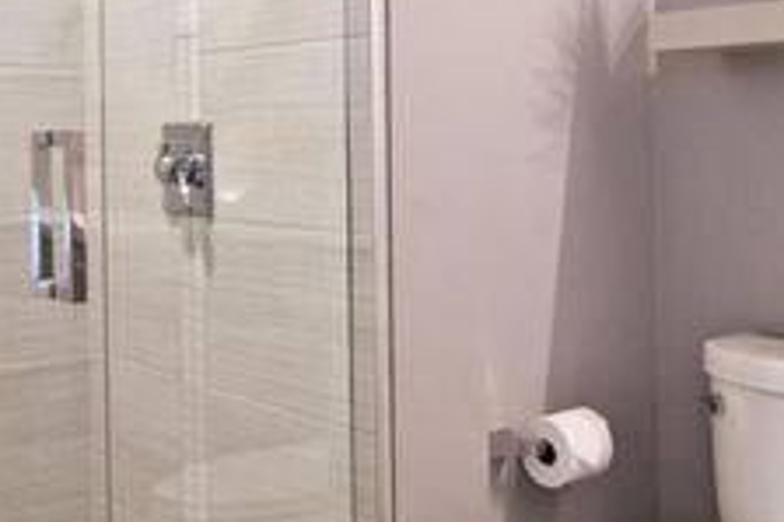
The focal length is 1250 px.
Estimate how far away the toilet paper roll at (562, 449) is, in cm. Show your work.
Opposite edges: (521, 449), (614, 449)
Real size ≈ 15.2 cm
Size in pixels = 614 - 521 = 93 px
Depth = focal length × real size / size in pixels = 1250 × 15.2 / 93 = 204.3 cm
